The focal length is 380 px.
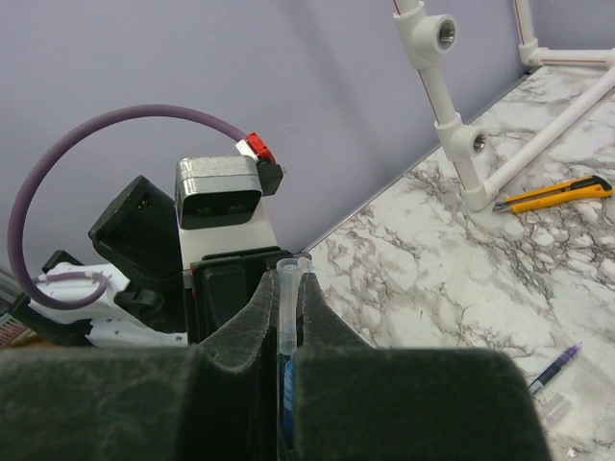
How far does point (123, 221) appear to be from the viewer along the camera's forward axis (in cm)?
26.4

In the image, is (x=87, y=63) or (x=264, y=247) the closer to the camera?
(x=264, y=247)

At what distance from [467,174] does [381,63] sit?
27.2cm

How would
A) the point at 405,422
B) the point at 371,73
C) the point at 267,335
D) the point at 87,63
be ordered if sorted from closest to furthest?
the point at 405,422 < the point at 267,335 < the point at 87,63 < the point at 371,73

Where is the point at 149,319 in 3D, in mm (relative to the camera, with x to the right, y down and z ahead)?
(-145, 78, 338)

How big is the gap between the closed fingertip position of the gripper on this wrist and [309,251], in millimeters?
594

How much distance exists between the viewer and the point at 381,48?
0.655m

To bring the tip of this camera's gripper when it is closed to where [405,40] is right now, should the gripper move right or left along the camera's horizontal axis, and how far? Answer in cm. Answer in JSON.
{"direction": "right", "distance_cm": 11.1}

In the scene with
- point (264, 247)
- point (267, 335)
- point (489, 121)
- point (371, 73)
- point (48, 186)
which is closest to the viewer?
point (267, 335)

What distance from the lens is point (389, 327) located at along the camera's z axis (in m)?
0.541

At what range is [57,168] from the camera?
0.551m

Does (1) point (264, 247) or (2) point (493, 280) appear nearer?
(1) point (264, 247)

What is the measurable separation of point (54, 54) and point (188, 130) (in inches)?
7.58

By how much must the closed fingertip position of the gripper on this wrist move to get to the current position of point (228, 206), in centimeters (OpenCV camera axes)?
(-3.9, -3.4, 5.6)

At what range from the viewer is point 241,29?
556 millimetres

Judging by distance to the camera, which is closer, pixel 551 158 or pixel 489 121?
pixel 551 158

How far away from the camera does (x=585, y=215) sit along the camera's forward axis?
0.499m

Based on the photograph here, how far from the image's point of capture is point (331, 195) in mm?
759

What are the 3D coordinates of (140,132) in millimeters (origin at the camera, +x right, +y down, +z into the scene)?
(-259, -154, 571)

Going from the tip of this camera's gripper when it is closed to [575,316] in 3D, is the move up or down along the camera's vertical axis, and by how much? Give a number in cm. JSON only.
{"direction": "down", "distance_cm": 7.6}

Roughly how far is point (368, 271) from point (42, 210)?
0.519 metres

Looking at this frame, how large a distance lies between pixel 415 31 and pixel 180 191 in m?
0.337

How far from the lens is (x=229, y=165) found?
7.71 inches

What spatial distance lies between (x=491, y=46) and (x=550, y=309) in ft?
1.842

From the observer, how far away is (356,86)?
67.1 centimetres

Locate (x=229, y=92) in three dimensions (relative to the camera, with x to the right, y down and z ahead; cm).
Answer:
(-12.8, -22.2, 59.2)

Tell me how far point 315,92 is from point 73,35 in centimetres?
35.7
